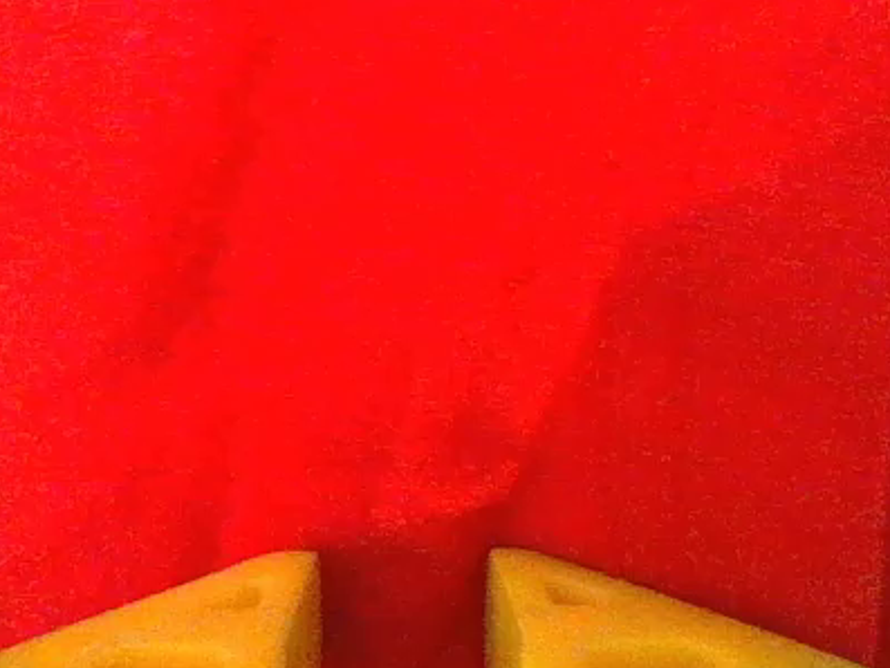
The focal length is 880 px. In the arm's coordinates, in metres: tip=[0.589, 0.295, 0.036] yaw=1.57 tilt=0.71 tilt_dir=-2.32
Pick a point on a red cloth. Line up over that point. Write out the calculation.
Red cloth: at (400, 153)
Where the gripper would land: (405, 589)
Gap right in the image ≈ -0.004 m
Gap up in the image ≈ 0.047 m
Image right, in the arm's axes = (cos(yaw), sin(yaw)) = (cos(1.57), sin(1.57)) = (0.001, 1.000)
Image up, in the arm's axes = (-sin(yaw), cos(yaw)) = (-1.000, 0.001)
Move = gap right × image right + gap up × image up = -0.004 × (0.001, 1.000) + 0.047 × (-1.000, 0.001) = (-0.047, -0.004) m
Goal = tip + move = (0.589, 0.295) + (-0.047, -0.004) = (0.542, 0.291) m
Distance to move = √((-0.047)² + (-0.004)²) = 0.047 m
Lined up already (within 0.02 m)? 0.047 ≥ 0.02, so no
